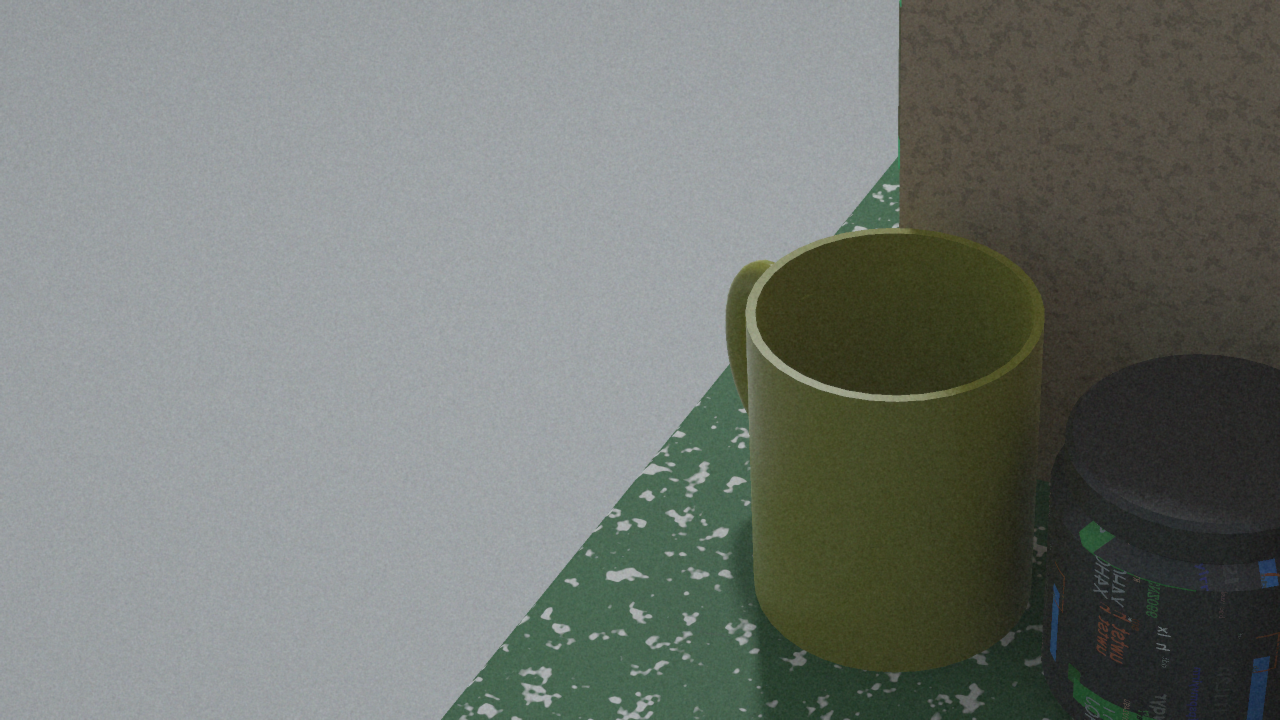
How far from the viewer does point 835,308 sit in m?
0.853

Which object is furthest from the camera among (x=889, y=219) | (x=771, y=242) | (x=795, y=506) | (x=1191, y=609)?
(x=771, y=242)

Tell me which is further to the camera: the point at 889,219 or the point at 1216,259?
the point at 889,219

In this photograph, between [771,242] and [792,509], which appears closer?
[792,509]

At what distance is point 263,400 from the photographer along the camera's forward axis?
2.174 m

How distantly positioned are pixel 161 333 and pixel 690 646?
147.4 centimetres

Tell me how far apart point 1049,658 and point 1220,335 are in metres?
0.118

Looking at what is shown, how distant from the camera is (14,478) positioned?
210.8cm

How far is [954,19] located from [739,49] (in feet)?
5.854

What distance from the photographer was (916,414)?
773mm

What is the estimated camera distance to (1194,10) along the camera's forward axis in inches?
30.70

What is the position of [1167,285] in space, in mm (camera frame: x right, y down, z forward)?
(165, -23, 839)

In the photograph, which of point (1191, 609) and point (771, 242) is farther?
point (771, 242)

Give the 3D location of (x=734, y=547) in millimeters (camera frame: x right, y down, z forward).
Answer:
(31, 62, 885)

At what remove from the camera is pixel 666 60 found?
258.0 centimetres

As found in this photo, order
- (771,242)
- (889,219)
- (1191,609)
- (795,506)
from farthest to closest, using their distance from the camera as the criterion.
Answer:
(771,242)
(889,219)
(795,506)
(1191,609)

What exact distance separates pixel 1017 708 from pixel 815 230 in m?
1.530

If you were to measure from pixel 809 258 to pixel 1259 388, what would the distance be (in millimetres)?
144

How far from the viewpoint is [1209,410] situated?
2.557ft

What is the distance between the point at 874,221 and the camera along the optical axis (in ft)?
3.399

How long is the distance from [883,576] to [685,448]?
0.136m

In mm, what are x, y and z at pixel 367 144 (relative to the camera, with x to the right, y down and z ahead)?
(-253, -200, 2483)

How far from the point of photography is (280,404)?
85.37 inches
